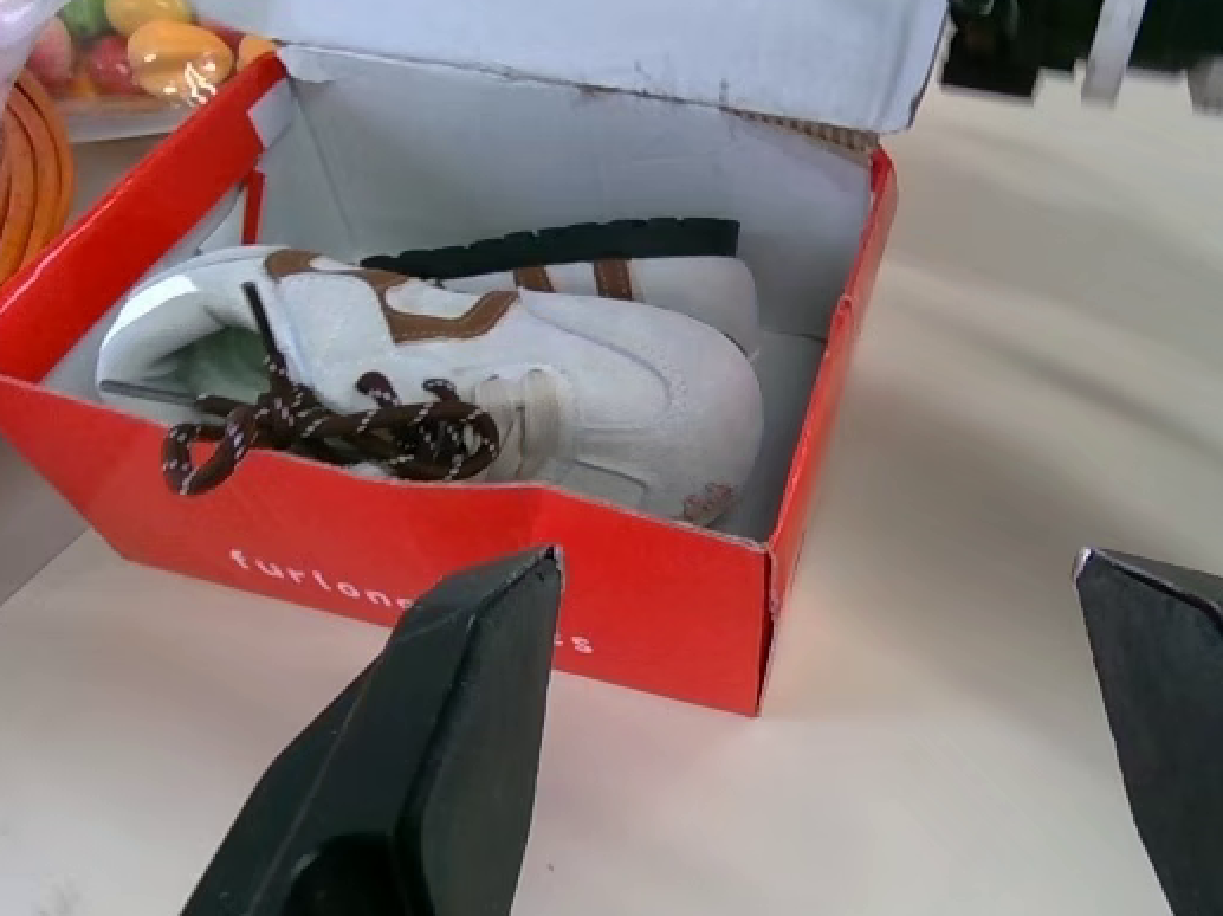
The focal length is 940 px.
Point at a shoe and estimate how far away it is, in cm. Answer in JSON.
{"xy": [620, 403], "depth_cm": 21.2}
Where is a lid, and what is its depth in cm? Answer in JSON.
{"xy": [796, 41], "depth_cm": 22.8}
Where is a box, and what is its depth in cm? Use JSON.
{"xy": [453, 105], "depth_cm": 26.6}
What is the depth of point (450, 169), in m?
0.282
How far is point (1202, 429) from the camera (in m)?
0.284
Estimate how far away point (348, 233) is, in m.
0.308
